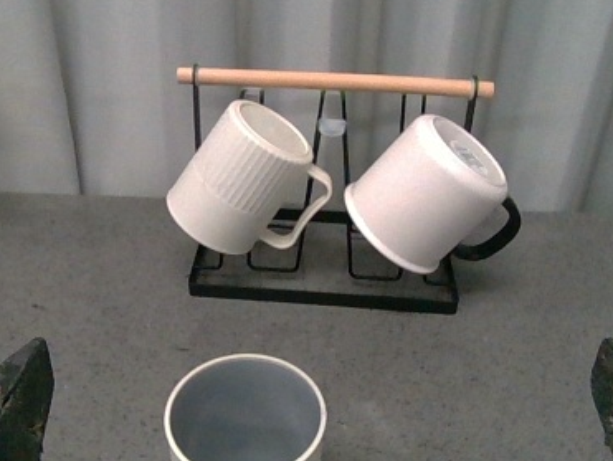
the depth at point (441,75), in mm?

631 mm

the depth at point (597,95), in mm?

646 mm

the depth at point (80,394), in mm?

461 mm

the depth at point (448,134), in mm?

492 mm

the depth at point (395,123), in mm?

581 mm

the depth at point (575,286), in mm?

598 mm

